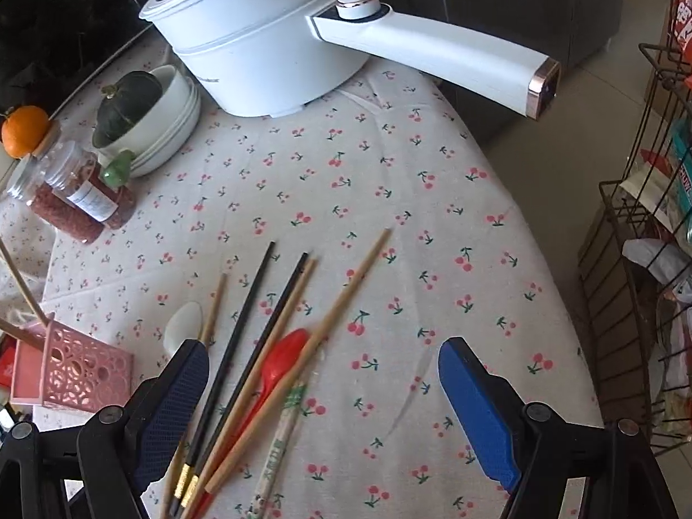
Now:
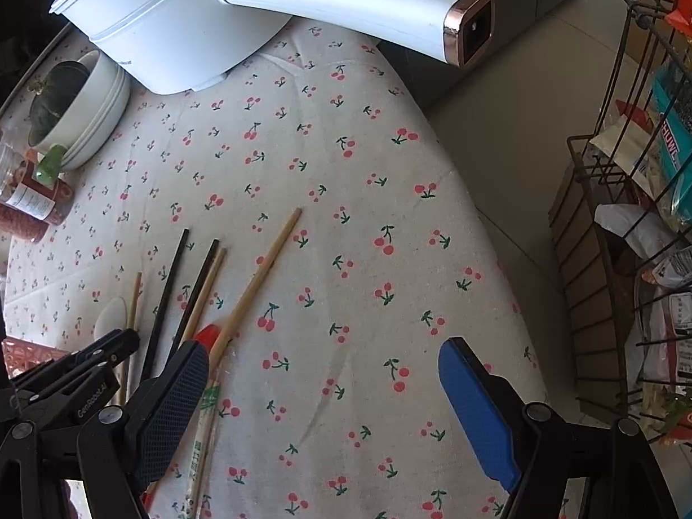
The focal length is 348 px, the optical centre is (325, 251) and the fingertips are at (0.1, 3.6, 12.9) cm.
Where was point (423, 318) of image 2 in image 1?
[498, 322]
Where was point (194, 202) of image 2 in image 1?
[279, 218]
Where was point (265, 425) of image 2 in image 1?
[351, 421]
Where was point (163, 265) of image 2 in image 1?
[245, 273]
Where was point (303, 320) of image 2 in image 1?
[392, 326]
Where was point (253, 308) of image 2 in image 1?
[343, 315]
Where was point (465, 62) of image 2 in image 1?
[538, 117]
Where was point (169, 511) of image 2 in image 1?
[231, 513]
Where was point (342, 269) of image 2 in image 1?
[428, 282]
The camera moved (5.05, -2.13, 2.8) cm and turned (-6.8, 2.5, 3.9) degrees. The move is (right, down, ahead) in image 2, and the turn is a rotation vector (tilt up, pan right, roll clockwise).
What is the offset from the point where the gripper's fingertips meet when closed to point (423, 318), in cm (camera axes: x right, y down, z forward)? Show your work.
In image 1: (498, 322)
Lens distortion: too large to triangulate
Estimated depth ≈ 17.8 cm
Right of the camera ≈ 5.2 cm
Down from the camera ≈ 3.6 cm
From the fingertips = (right, down, depth) - fingertips = (5.2, 3.6, 17.8) - (0.1, 3.6, 12.9) = (5.1, 0.0, 4.9) cm
Between the fingers? no
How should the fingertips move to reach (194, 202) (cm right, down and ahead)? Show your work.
In image 1: (279, 218)
Lens distortion: too large to triangulate
Estimated depth ≈ 26.6 cm
Right of the camera ≈ -10.6 cm
Down from the camera ≈ -4.0 cm
From the fingertips = (right, down, depth) - fingertips = (-10.6, -4.0, 26.6) - (0.1, 3.6, 12.9) = (-10.7, -7.6, 13.7) cm
Between the fingers? no
